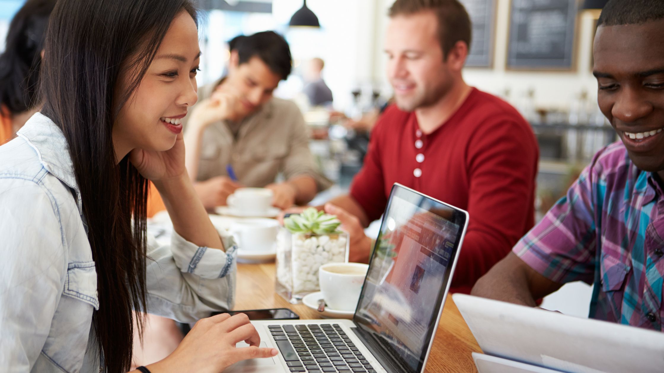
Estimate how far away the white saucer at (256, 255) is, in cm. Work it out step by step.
Edge pixels: (236, 255), (276, 256)
Physical size ≈ 9.7 cm
Size in pixels = sqrt((276 - 236)^2 + (256 - 255)^2) = 40 px
Focal length ≈ 580 px
Depth = focal length * physical size / size in pixels = 580 * 9.7 / 40 = 140.7 cm
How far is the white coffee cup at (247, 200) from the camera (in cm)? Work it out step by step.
Edge pixels: (227, 200), (272, 200)
Physical size ≈ 15.0 cm
Size in pixels = 272 - 227 = 45 px
Depth = focal length * physical size / size in pixels = 580 * 15.0 / 45 = 193.3 cm
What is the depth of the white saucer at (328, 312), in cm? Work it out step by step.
Edge pixels: (307, 294), (349, 318)
Physical size ≈ 8.8 cm
Size in pixels = sqrt((349 - 307)^2 + (318 - 294)^2) = 48 px
Depth = focal length * physical size / size in pixels = 580 * 8.8 / 48 = 106.3 cm
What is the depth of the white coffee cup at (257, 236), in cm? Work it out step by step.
Edge pixels: (229, 228), (279, 228)
Physical size ≈ 12.6 cm
Size in pixels = 279 - 229 = 50 px
Depth = focal length * physical size / size in pixels = 580 * 12.6 / 50 = 146.2 cm
